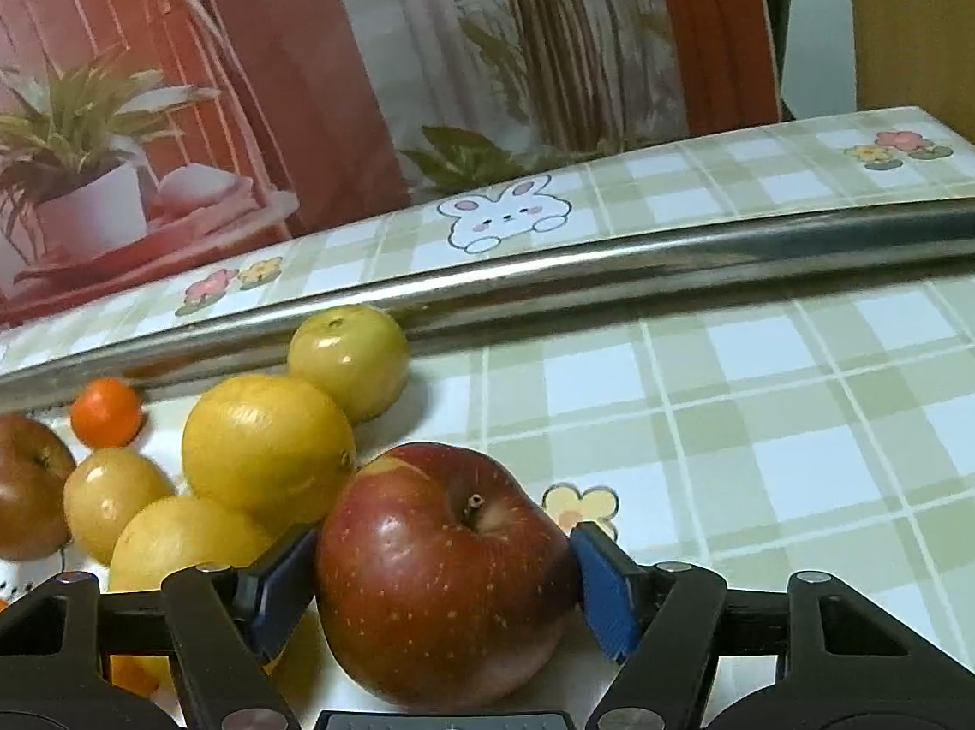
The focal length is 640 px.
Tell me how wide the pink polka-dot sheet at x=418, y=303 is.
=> No pink polka-dot sheet in view.
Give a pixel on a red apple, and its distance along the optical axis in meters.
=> x=445, y=578, 0.113 meters
